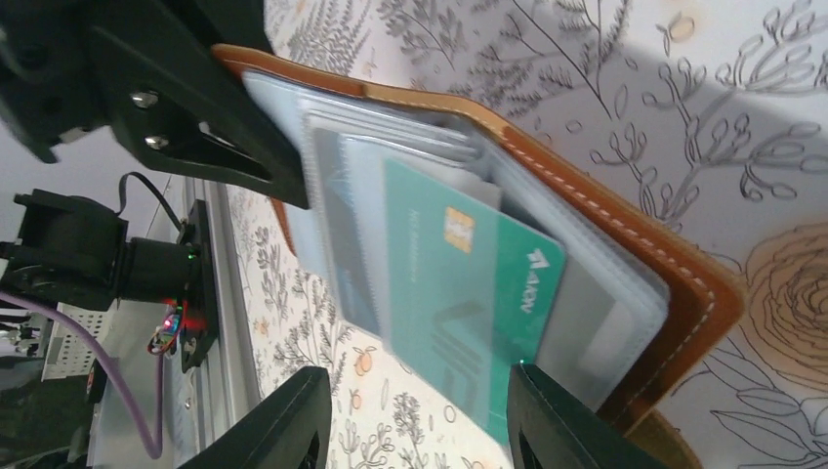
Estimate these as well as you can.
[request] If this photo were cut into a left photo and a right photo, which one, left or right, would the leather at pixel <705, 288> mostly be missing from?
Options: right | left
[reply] left
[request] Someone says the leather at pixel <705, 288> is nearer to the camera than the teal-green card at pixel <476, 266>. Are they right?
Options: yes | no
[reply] yes
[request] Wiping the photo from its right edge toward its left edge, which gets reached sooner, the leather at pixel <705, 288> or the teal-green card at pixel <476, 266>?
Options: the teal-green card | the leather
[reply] the leather
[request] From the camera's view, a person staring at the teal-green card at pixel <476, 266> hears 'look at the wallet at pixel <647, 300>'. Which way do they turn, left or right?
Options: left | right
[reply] right
